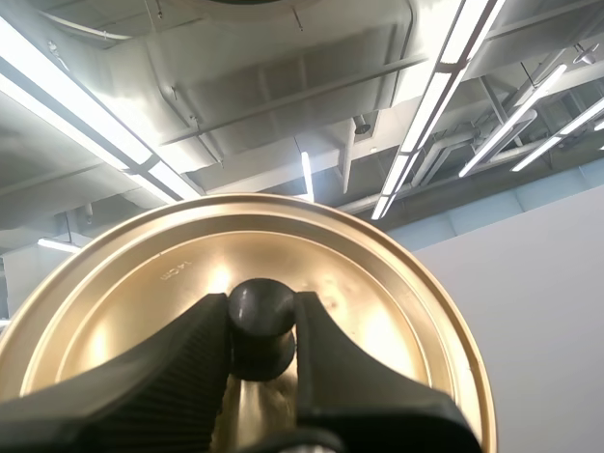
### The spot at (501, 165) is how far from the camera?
460.0 cm

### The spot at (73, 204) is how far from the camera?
227.7 cm

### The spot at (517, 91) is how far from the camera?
341.6 cm

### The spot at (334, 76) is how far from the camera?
185.6 cm

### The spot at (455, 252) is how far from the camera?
51.1 cm

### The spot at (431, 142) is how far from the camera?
358.1 cm

